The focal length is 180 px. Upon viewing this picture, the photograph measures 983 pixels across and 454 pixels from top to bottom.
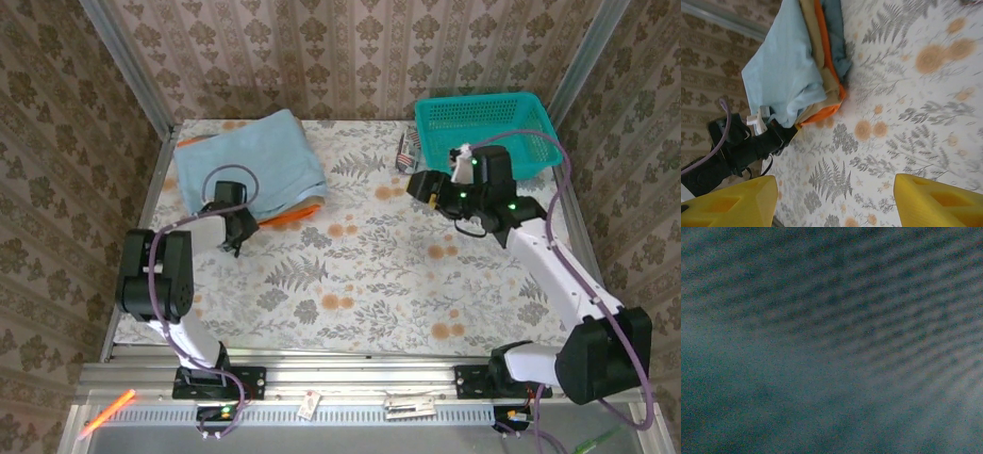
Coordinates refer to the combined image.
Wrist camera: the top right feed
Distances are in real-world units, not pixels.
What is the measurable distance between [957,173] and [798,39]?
1.148 ft

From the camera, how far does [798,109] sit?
0.36m

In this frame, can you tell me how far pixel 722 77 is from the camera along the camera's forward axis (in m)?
0.71

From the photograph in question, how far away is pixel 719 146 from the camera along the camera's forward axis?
0.37m

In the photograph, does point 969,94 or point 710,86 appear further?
point 710,86

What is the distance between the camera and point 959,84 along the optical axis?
9.97 inches

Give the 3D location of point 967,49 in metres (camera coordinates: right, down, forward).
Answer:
(0.185, -0.088, 0.251)

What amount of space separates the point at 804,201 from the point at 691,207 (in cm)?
47.1

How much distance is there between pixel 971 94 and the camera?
0.24m

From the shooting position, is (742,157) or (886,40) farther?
(742,157)

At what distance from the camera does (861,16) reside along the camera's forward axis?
420 millimetres

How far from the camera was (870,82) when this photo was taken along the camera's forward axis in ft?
1.23

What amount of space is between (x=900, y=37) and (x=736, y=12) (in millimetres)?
651

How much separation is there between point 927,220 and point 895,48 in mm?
329

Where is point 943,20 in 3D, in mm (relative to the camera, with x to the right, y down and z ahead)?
(170, -142, 281)

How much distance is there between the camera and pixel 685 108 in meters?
0.63

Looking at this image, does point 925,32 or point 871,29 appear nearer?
point 925,32
